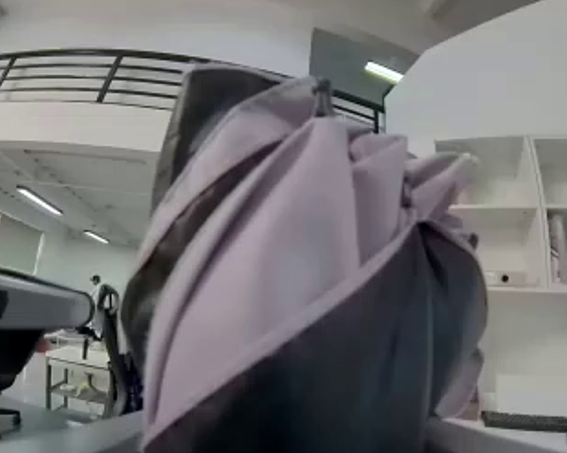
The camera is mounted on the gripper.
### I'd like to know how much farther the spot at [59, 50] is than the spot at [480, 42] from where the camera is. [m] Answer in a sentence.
The range offset of the spot at [59, 50] beyond the spot at [480, 42] is 0.88 m.

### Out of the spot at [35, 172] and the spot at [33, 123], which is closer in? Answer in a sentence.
Of the spot at [35, 172] and the spot at [33, 123], the shallower in depth is the spot at [33, 123].

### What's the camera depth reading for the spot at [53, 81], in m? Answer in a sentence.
Looking through the camera, the spot at [53, 81] is about 2.58 m away.

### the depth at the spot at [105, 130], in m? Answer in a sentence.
The z-distance from the camera to the spot at [105, 130] is 2.41 m.

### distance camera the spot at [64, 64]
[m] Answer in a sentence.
The spot at [64, 64] is at a depth of 2.62 m.

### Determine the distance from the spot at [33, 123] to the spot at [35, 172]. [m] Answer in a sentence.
Between the spot at [33, 123] and the spot at [35, 172], the distance is 1.34 m.

